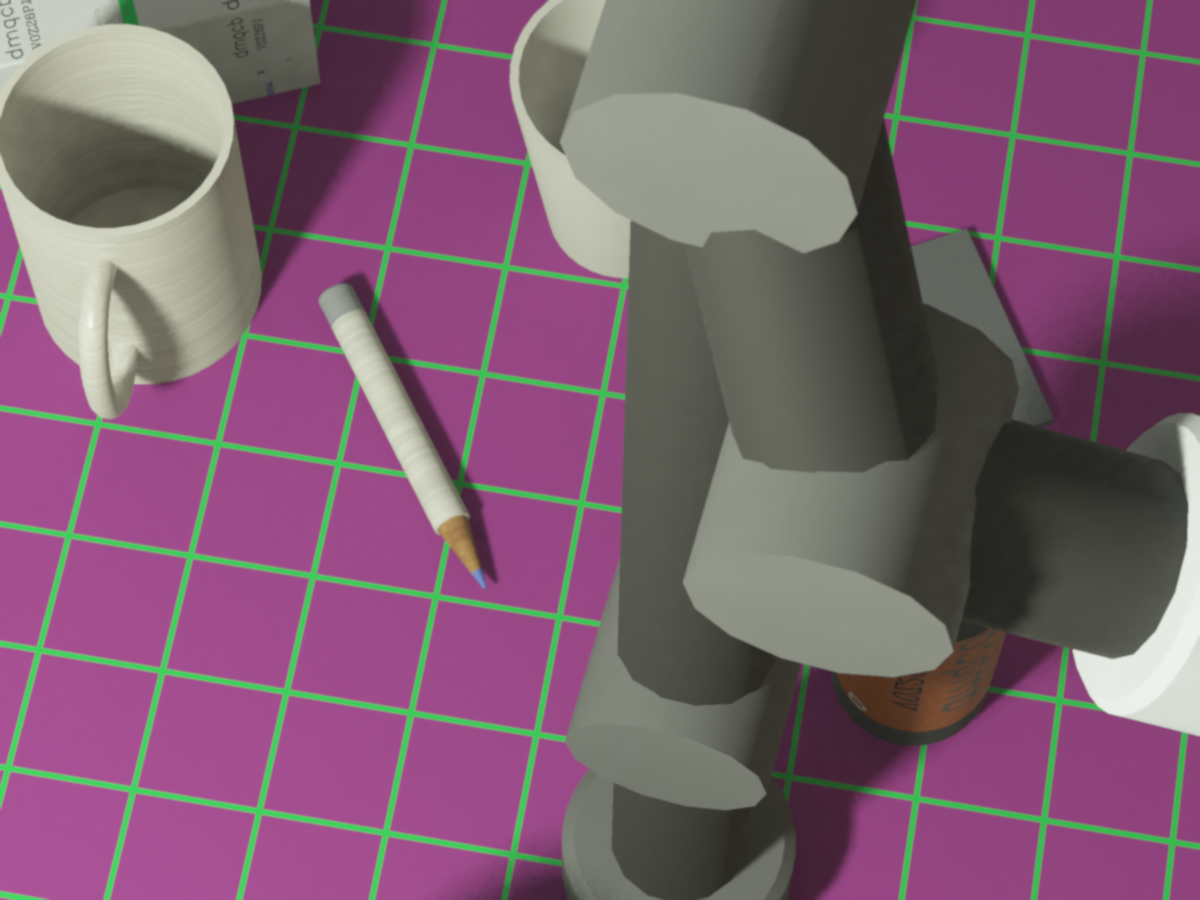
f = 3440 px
Prompt: depth from camera for the surface at (647, 858)
I need it in m. Roughly is fine. Leave out the unit.
Response: 1.10

Prompt: depth from camera for the marker at (401, 423)
I need it in m. Roughly is fine. Leave out the unit.
Response: 1.23

Prompt: depth from camera for the mug at (124, 165)
I need it in m. Roughly is fine. Leave out the unit.
Response: 1.26

Prompt: depth from camera for the surface at (506, 852)
I need it in m. Roughly is fine. Leave out the unit.
Response: 1.17

